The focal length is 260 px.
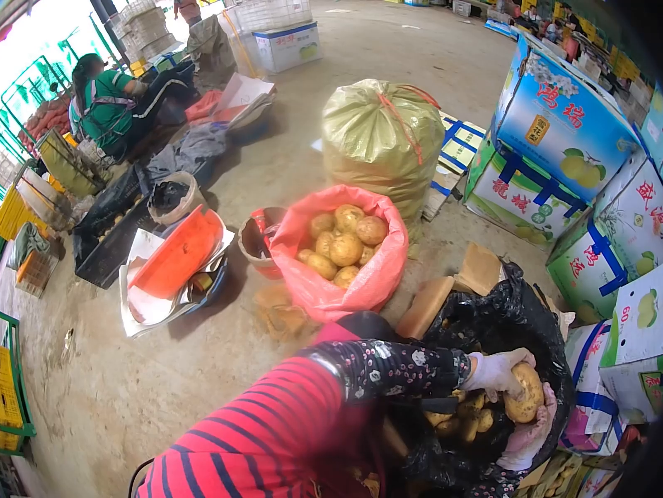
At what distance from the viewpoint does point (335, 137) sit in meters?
0.517

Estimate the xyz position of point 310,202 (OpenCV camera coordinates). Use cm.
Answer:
(-4.7, -10.6, 57.7)

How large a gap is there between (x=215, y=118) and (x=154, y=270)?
3.277 feet

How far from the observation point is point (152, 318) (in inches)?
24.42

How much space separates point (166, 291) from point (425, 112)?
0.818m

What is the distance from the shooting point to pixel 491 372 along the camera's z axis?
27.8cm

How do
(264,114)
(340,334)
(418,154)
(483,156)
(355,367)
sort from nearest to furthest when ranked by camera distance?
1. (355,367)
2. (340,334)
3. (418,154)
4. (483,156)
5. (264,114)

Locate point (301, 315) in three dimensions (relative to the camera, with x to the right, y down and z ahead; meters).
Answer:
(-0.086, 0.189, 0.712)

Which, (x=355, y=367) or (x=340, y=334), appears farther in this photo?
(x=340, y=334)

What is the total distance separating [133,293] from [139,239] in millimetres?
211

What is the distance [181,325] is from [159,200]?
520mm

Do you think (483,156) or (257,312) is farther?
(483,156)

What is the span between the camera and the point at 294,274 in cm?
49.6

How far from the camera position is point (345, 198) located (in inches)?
23.58

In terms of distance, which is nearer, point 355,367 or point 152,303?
point 355,367

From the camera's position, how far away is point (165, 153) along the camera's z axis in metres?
1.071

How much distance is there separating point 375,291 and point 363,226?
0.154 meters

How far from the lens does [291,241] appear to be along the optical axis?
0.556m

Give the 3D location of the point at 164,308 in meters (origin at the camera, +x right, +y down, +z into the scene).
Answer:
(-0.519, 0.188, 0.663)

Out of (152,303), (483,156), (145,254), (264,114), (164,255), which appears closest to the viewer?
(164,255)

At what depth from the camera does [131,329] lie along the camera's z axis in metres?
0.579

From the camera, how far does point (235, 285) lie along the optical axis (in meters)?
0.864

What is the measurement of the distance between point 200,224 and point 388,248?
0.550 meters
